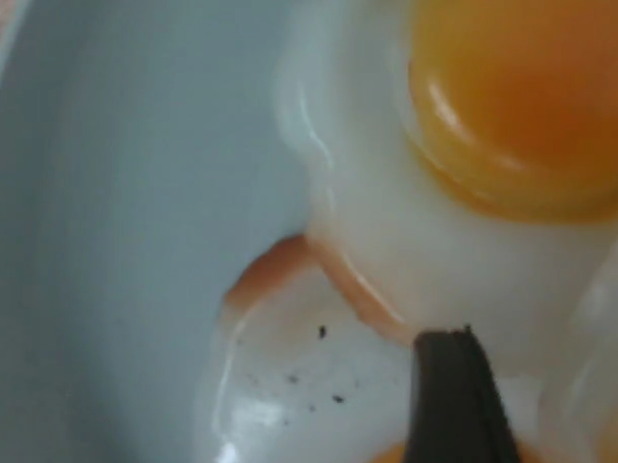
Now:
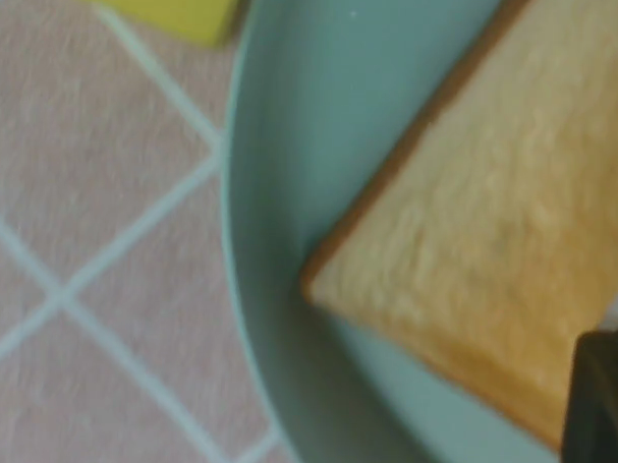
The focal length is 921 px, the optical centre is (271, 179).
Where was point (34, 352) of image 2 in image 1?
out of view
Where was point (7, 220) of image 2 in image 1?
out of view
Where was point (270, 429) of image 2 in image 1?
out of view
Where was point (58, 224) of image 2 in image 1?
out of view
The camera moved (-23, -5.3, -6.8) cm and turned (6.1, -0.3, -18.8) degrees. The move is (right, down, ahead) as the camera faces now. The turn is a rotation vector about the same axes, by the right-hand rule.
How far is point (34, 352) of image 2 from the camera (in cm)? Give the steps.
Same point in image 1: out of view, so can't triangulate
Estimated depth: about 18.1 cm
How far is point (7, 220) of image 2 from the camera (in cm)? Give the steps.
Same point in image 1: out of view, so can't triangulate
Estimated depth: about 17.7 cm
